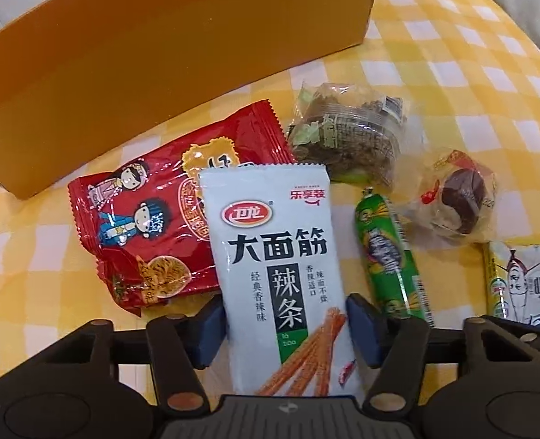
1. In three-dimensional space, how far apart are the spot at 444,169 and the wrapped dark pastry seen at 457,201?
Approx. 2.0 cm
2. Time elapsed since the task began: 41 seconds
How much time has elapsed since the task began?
41 seconds
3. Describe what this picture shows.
A black gripper reaches towards several packaged snacks lying on a yellow and white checked surface, with part of a brown box-like object at the top.
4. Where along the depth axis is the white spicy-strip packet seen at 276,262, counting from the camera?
Approx. 13.5 cm
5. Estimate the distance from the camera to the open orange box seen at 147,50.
Approx. 16.6 cm
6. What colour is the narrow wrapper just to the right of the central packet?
The narrow wrapper is mostly green.
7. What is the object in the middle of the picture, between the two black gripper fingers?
A snack packet
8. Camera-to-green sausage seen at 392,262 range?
Approx. 14.7 cm
